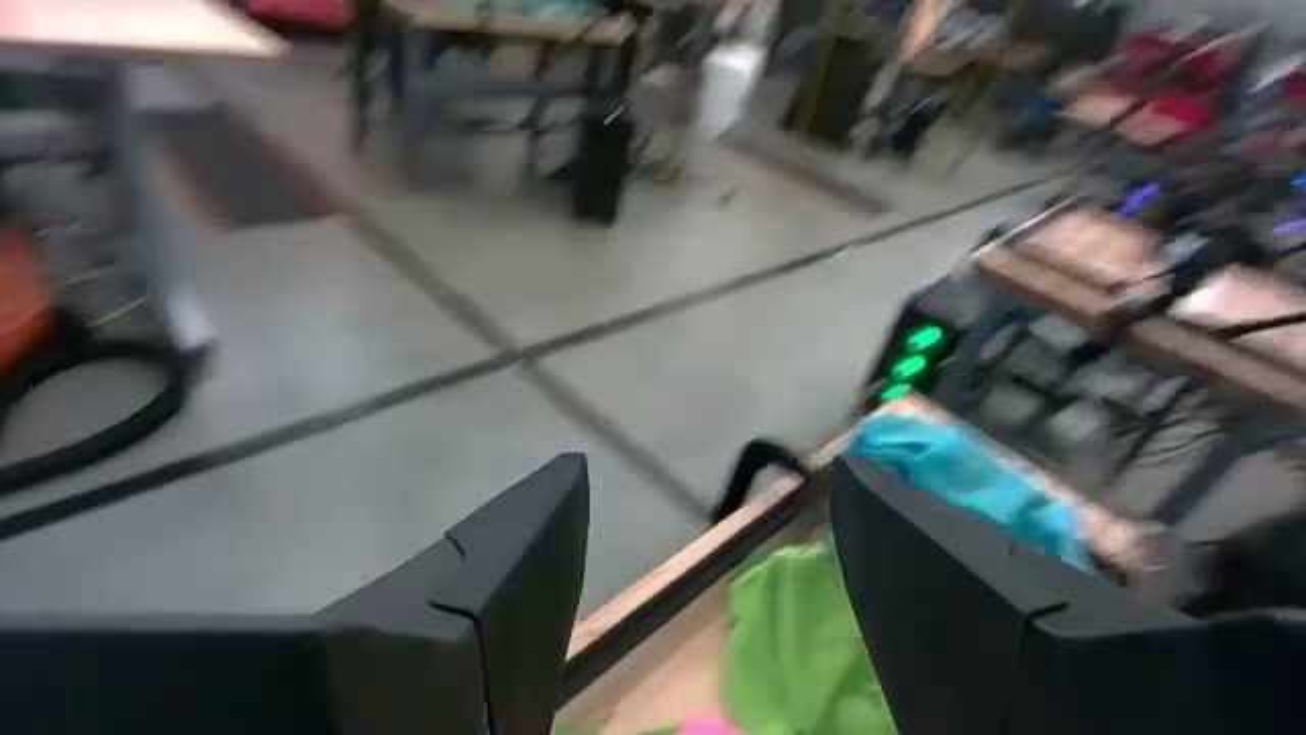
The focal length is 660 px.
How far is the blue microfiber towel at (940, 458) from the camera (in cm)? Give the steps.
Real span ≈ 20.8 cm
Edge pixels: (865, 420), (1076, 527)
Apparent span = sqrt((1076 - 865)^2 + (527 - 420)^2) = 237 px
Distance from the camera = focal length * real span / apparent span = 660 * 20.8 / 237 = 57.9 cm
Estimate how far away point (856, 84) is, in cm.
528.0
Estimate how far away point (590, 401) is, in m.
2.248
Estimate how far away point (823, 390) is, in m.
2.608
